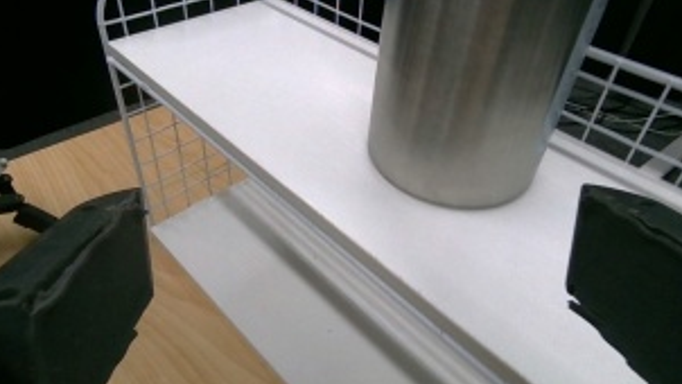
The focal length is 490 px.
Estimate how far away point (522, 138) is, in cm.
20.8
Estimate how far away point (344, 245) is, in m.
0.22
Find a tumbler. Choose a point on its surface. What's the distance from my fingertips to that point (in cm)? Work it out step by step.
Where the fingertips would meet: pixel (356, 200), depth ≈ 11.2 cm
Tumbler: pixel (484, 46), depth ≈ 18.3 cm
Forward = object depth - fingertip depth = 18.3 - 11.2 = 7.1 cm
Right of the fingertips ≈ 5.3 cm
Down from the fingertips ≈ -5.3 cm
Total distance = √(forward² + right² + down²) = √(7.1² + 5.3² + (-5.3)²) = 10.3 cm
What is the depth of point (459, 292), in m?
0.19
